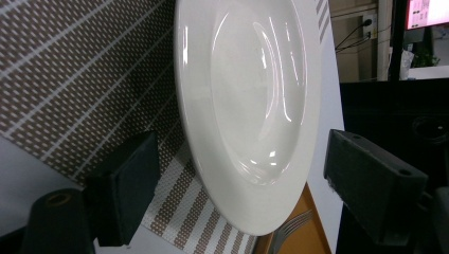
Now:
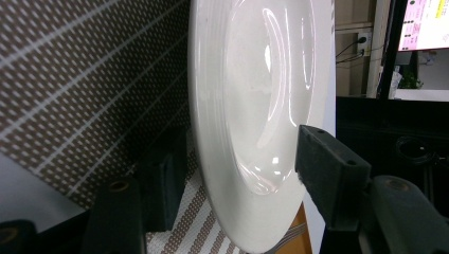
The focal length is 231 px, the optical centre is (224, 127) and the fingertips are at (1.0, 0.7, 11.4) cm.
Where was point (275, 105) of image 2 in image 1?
[271, 102]
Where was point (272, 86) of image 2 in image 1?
[267, 84]
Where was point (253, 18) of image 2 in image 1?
[241, 25]
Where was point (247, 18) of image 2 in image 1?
[235, 25]
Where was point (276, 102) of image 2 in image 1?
[272, 99]
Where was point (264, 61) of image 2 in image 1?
[260, 60]
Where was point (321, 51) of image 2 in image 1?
[310, 47]
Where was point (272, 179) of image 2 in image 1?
[269, 170]
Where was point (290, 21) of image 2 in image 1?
[275, 26]
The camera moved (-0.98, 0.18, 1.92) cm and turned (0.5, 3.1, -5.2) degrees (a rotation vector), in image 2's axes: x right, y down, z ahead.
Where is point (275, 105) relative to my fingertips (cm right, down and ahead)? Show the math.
In image 1: (271, 102)
Lens distortion: small
Corrected for the turn = (271, 102) rotated by (-0.5, -3.1, 5.2) degrees = (260, 108)
Disparity in x = 260 - 275 = -15 px
Pixels from centre = 260 - 224 = 36 px
Depth = (focal length * move right - pixels from centre * move ahead) / disparity = (231 * (-0.98) - 36 * 1.92) / (-15) = (-226.38 - 69.12) / (-15) = -295.5 / (-15) = 19.7 cm
Right of the camera = (x - centre x) * depth / focal length = (275 - 224) * 19.7 / 231 = 4.3 cm
Down from the camera = (y - centre y) * depth / focal length = (105 - 127) * 19.7 / 231 = -1.9 cm
Offset = (right, down, depth) - fingertips = (4.3, -1.9, 19.7) - (1.0, 0.7, 11.4) = (3.3, -2.6, 8.3) cm
Between the fingers? no
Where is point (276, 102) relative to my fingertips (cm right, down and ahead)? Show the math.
In image 1: (272, 99)
Lens distortion: small
Corrected for the turn = (272, 99) rotated by (-0.5, -3.1, 5.2) degrees = (261, 105)
Disparity in x = 261 - 276 = -15 px
Pixels from centre = 261 - 224 = 37 px
Depth = (focal length * move right - pixels from centre * move ahead) / disparity = (231 * (-0.98) - 37 * 1.92) / (-15) = (-226.38 - 71.04) / (-15) = -297.42 / (-15) = 19.8 cm
Right of the camera = (x - centre x) * depth / focal length = (276 - 224) * 19.8 / 231 = 4.5 cm
Down from the camera = (y - centre y) * depth / focal length = (102 - 127) * 19.8 / 231 = -2.1 cm
Offset = (right, down, depth) - fingertips = (4.5, -2.1, 19.8) - (1.0, 0.7, 11.4) = (3.5, -2.8, 8.4) cm
Between the fingers? no
